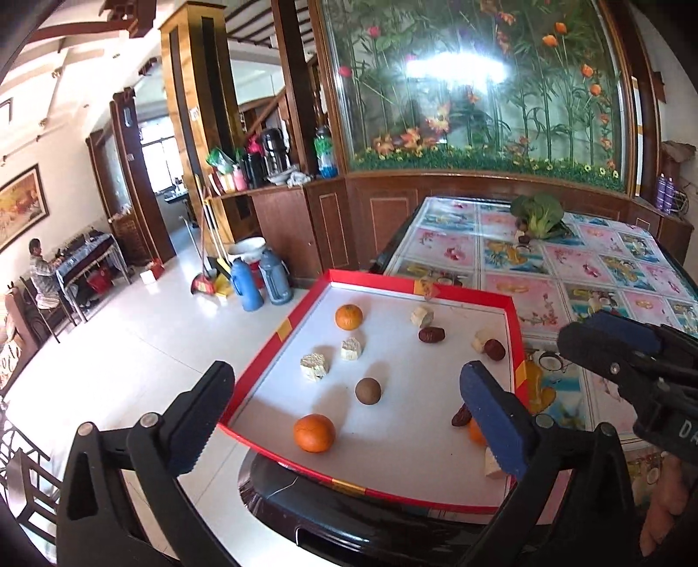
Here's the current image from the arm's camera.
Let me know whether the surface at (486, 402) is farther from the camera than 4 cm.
Yes.
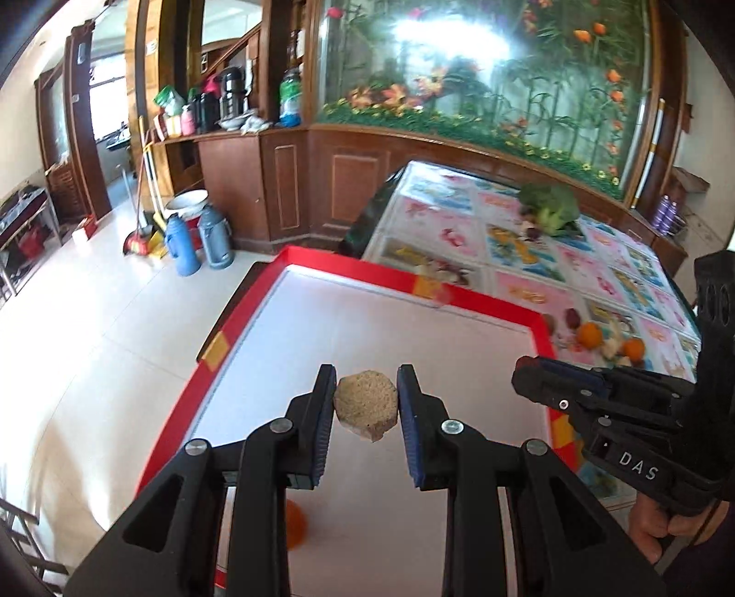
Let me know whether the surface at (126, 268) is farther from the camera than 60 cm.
Yes.
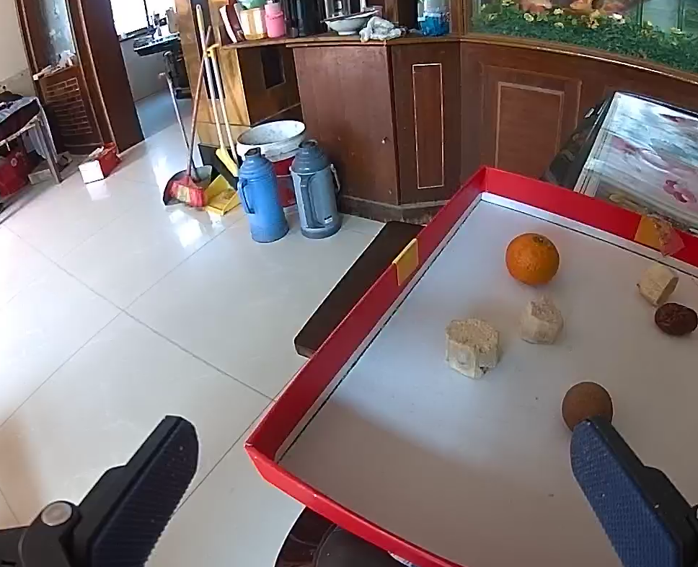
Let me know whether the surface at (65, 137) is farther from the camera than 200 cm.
Yes.
